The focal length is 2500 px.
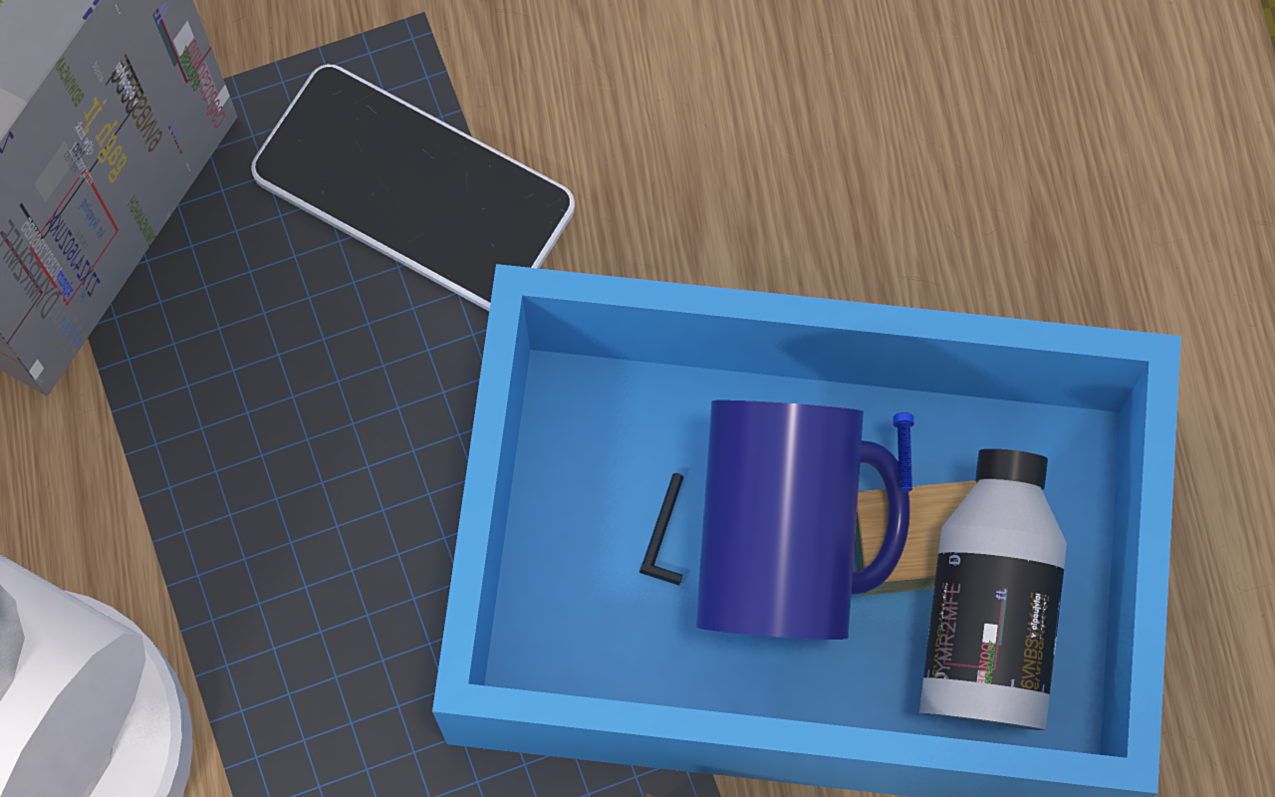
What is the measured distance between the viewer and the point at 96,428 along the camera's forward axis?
1158mm

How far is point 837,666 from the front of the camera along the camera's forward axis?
1.12 meters

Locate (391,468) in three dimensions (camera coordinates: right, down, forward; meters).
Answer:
(-0.113, 0.032, 1.150)

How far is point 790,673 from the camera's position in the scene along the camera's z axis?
111.5 cm

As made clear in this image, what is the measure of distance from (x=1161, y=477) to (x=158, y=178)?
0.47m

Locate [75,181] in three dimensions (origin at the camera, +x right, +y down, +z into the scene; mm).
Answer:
(-241, -93, 1072)

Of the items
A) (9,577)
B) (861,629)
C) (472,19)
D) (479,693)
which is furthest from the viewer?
(472,19)

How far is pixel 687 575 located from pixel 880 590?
0.284 ft

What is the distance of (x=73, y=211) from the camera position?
1.08 metres

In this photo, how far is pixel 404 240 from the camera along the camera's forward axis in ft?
3.86

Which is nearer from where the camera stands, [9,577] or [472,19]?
[9,577]

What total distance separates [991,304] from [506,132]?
245mm

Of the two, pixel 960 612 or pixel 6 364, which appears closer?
pixel 960 612

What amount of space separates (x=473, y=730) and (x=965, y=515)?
0.752 feet

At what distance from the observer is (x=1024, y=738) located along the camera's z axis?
1105 millimetres

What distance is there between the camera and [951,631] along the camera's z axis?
41.57 inches

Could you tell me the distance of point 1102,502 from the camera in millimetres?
1139
